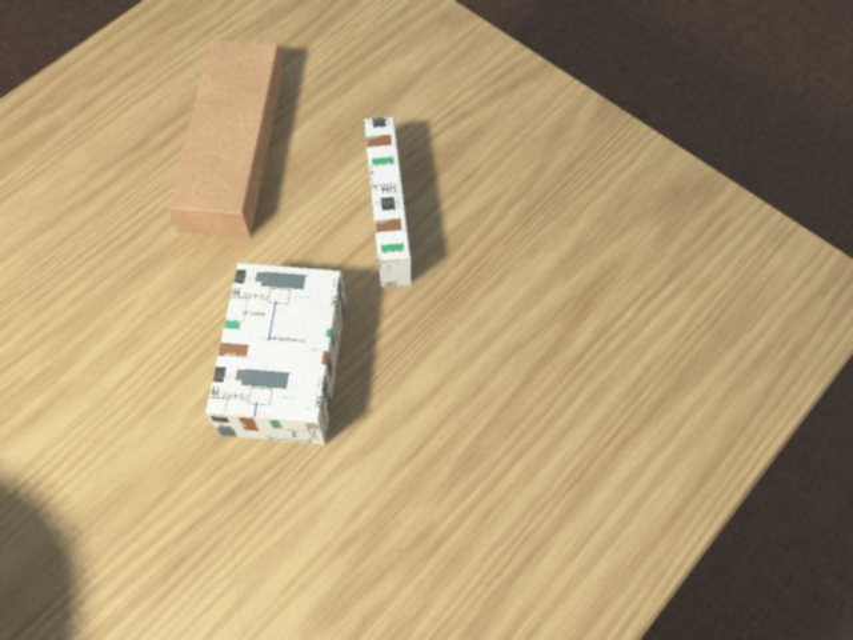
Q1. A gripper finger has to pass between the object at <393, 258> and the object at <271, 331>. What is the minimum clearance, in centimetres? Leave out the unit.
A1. 2.2

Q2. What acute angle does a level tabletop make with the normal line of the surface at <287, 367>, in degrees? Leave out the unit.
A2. 90

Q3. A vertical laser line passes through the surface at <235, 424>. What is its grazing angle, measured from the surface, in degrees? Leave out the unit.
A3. 0

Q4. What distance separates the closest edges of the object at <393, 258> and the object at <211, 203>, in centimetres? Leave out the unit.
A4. 6.4

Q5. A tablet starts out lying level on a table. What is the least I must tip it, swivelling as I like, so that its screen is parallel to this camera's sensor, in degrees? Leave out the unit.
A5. 27

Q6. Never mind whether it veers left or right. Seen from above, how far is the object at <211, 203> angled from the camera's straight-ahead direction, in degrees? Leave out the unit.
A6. 4

